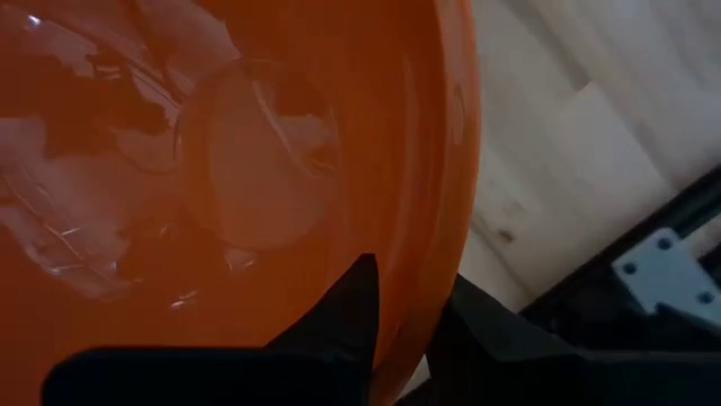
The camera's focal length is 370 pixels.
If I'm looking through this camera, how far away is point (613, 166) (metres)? 0.284 m
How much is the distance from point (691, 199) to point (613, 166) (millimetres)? 61 mm
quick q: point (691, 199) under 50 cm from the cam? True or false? True
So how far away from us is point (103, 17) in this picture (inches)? 6.0 in
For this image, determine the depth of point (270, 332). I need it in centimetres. 12.9 cm
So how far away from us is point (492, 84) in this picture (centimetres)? 28.2 cm
